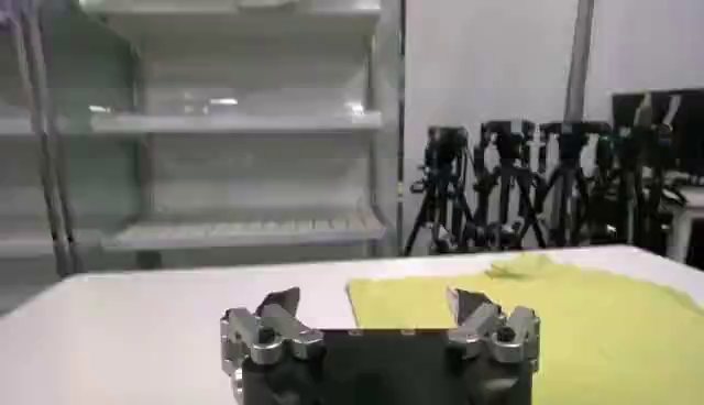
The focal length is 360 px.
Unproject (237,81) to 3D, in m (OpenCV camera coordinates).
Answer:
(-0.471, -0.508, 1.469)

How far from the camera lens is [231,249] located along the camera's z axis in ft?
4.96

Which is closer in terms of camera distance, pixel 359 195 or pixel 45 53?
pixel 45 53

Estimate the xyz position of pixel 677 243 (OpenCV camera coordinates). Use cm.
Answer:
(126.8, 14.3, 141.0)

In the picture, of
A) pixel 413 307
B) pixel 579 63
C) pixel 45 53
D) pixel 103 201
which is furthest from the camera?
pixel 579 63

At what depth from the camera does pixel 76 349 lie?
0.46 m

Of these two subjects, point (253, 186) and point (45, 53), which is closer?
point (45, 53)

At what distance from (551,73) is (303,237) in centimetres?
155.0

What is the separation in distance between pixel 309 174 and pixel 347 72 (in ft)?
1.50

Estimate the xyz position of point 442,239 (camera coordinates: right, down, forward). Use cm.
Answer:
(33.1, 11.9, 134.2)

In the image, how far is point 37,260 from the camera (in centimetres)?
106.0

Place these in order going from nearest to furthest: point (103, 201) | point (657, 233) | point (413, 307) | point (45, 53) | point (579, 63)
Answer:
point (413, 307) → point (45, 53) → point (103, 201) → point (657, 233) → point (579, 63)

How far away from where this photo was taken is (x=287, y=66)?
4.880ft

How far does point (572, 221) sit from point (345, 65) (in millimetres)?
1101

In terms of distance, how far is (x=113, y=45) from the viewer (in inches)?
50.47

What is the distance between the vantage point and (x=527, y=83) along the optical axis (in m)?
1.82

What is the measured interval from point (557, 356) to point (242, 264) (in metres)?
1.29

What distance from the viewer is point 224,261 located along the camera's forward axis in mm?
1510

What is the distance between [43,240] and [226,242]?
50.5 cm

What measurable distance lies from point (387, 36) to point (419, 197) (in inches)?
29.62

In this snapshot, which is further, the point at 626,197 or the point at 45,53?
the point at 626,197

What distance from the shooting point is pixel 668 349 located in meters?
0.44

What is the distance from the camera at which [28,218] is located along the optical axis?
1300 millimetres
